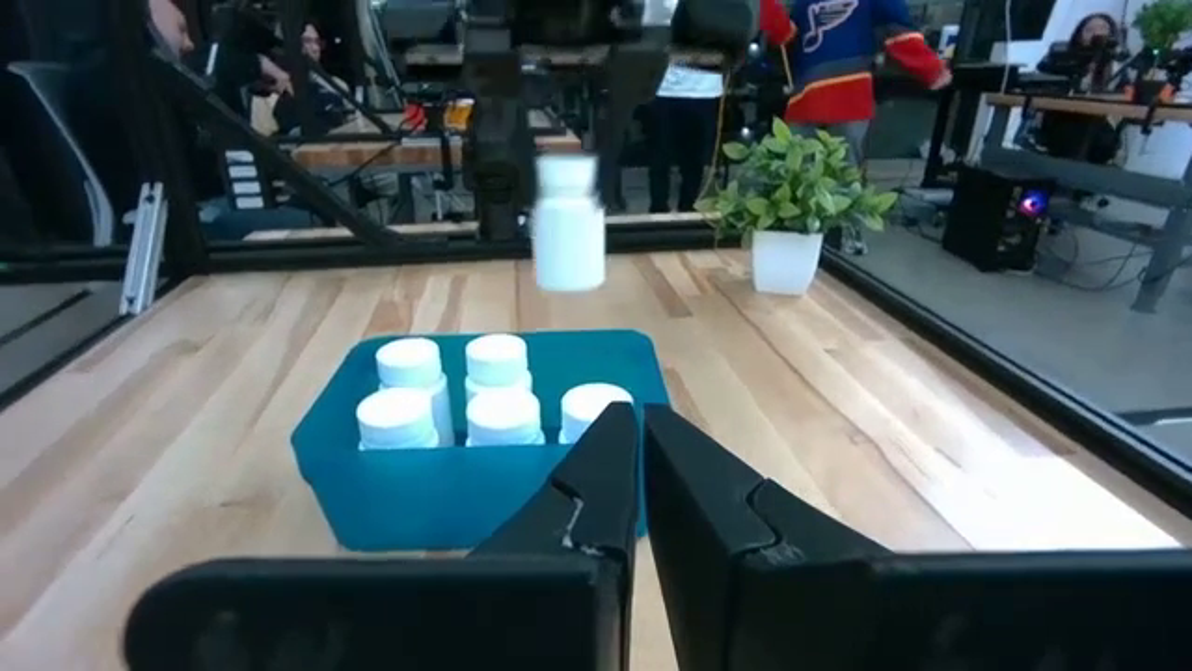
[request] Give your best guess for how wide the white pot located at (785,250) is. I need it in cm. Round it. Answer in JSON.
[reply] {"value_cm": 6}
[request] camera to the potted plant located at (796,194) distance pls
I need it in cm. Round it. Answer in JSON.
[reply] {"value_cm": 57}
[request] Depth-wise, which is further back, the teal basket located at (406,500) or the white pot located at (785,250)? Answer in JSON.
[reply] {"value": "white pot"}
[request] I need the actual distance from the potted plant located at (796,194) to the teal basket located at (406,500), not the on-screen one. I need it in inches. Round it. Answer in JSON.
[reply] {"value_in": 18}
